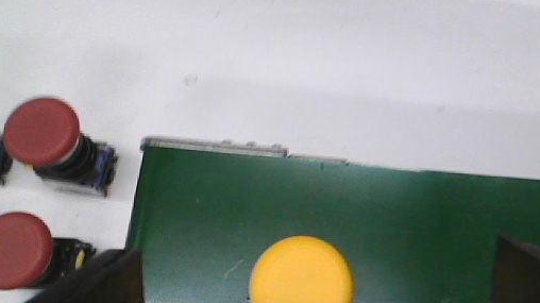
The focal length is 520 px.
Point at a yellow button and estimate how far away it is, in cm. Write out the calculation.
Pixel: (300, 282)
Edges: (250, 289), (352, 289)
Span in the image = 352 - 250 = 102 px
True span ≈ 3.8 cm
Depth = focal length × true span / span in the image = 520 × 3.8 / 102 = 19.4 cm
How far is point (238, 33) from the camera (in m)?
0.383
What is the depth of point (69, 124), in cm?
27.4
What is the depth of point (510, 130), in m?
0.367
